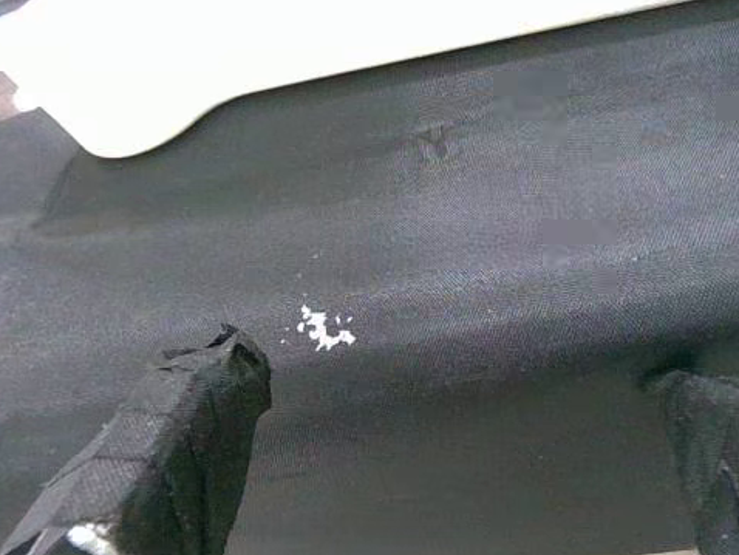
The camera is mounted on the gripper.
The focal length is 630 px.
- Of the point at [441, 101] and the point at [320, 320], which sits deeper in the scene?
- the point at [441, 101]
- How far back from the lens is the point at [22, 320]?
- 6.2 inches
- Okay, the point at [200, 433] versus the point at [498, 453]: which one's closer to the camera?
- the point at [200, 433]
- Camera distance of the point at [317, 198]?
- 5.8 inches
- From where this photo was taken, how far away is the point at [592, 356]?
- 4.0 inches
